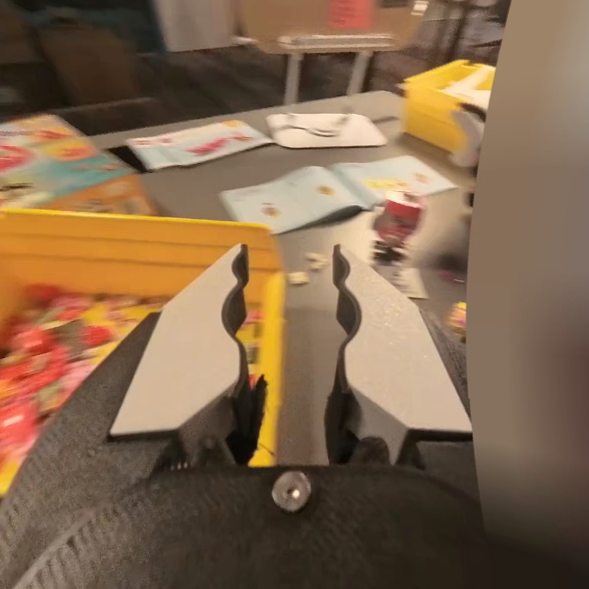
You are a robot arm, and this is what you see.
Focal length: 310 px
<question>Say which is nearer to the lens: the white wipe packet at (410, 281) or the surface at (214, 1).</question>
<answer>The nearer one is the white wipe packet at (410, 281).</answer>
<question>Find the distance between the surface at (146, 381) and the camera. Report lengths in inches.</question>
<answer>2.9 inches from the camera.</answer>
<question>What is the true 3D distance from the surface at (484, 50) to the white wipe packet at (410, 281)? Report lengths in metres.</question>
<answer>4.819 metres</answer>
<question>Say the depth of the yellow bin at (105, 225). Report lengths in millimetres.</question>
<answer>Estimated at 285 millimetres.</answer>
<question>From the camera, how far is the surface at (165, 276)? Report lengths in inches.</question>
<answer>Roughly 13.0 inches.</answer>
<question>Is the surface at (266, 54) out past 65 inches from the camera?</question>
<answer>yes</answer>
